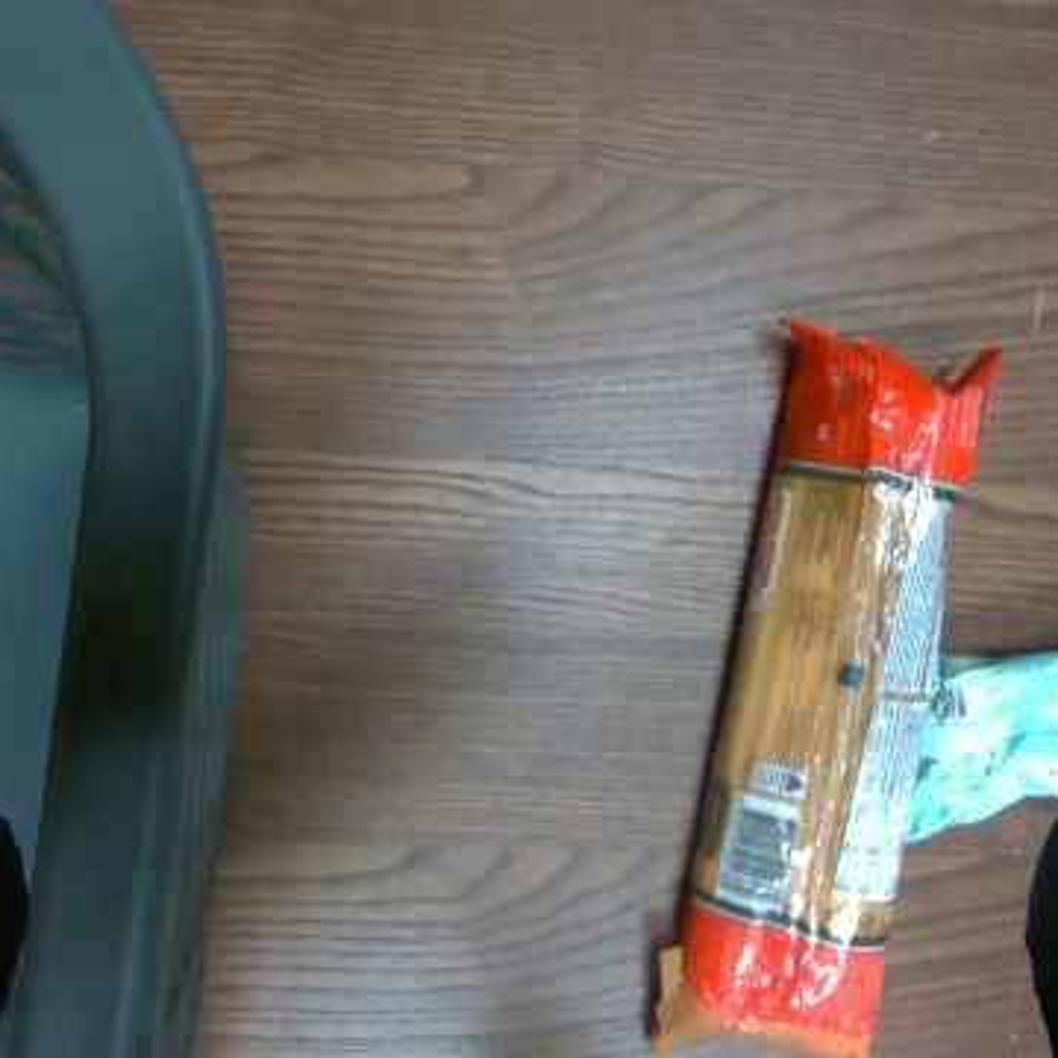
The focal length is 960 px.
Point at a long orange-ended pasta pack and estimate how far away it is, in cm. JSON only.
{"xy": [774, 971], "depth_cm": 37.8}
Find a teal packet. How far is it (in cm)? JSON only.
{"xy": [1053, 724], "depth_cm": 38.6}
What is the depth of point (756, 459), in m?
0.410
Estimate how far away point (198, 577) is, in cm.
11.6
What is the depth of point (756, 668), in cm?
38.9
